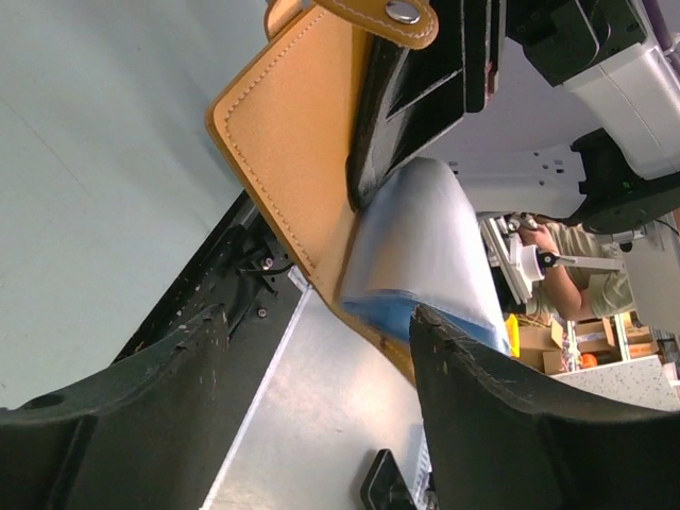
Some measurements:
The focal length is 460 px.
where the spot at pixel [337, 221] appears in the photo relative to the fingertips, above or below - above
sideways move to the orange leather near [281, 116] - left 1.1cm
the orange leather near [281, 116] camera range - 13.8cm
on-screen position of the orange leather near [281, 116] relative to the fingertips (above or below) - above
